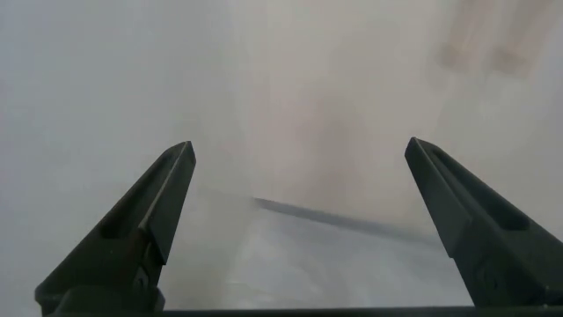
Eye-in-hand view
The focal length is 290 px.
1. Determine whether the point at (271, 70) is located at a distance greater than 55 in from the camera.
Nope.
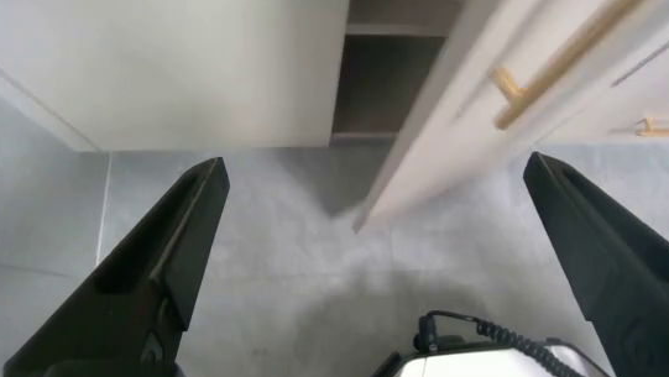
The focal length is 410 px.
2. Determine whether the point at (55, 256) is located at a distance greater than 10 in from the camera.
Yep.
